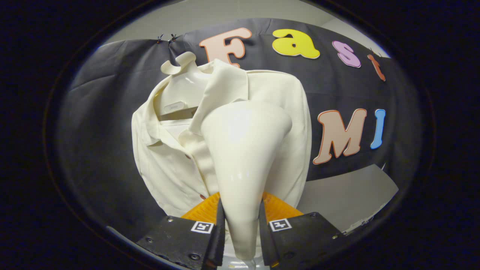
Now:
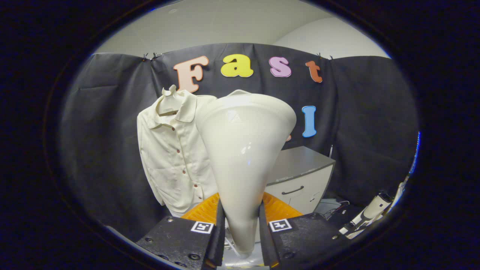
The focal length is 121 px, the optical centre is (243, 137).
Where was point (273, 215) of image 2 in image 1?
on the gripper
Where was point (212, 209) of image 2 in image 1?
on the gripper
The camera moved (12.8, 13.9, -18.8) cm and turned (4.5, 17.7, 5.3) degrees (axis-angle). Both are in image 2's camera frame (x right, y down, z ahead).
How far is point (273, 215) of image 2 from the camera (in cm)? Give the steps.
In image 1: it moves with the camera, so can't triangulate
Depth ≈ 7.5 cm
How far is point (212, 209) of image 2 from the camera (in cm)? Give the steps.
In image 1: it moves with the camera, so can't triangulate
Depth ≈ 8.7 cm
